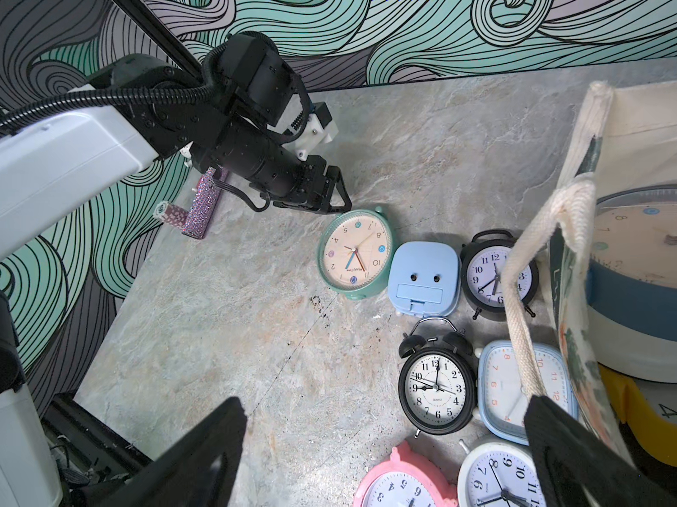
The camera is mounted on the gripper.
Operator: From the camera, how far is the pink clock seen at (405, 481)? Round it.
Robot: 11 in
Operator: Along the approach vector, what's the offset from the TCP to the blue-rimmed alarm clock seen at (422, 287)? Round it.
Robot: 9 in
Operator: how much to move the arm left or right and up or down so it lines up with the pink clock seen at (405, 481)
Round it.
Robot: 1 in to the right, 9 in down
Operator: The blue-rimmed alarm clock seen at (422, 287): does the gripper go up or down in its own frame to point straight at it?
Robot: down
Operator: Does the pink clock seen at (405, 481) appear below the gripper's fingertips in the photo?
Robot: yes
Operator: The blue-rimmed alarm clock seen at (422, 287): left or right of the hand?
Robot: right
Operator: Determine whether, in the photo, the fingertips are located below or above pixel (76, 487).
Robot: above
